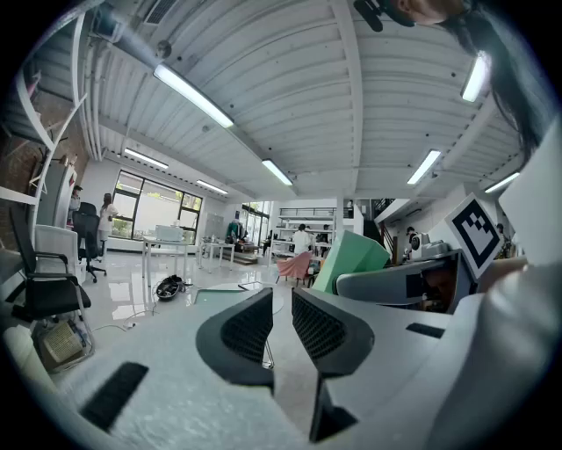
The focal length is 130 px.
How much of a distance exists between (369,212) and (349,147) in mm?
5654

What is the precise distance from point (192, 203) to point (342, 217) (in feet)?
18.28

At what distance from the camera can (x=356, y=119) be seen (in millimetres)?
1409

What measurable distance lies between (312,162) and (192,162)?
308.8 cm

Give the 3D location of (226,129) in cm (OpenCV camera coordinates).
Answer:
(-86.8, -148.3, 174.6)

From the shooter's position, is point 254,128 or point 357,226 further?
point 357,226

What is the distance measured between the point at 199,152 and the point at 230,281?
313.9 centimetres

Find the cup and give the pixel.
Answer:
(356, 259)

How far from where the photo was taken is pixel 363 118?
148.7 centimetres

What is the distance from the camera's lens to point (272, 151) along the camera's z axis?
2.67 meters

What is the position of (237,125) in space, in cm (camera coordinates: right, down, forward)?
(-76.2, -171.8, 194.1)

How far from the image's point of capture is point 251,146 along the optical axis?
2.31m

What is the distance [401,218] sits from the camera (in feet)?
16.30

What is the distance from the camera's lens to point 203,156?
9.334 ft

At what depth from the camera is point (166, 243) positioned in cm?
179.9

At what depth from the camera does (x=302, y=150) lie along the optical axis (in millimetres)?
2544

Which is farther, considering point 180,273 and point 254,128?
point 180,273

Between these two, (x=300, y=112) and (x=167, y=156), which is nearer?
(x=300, y=112)
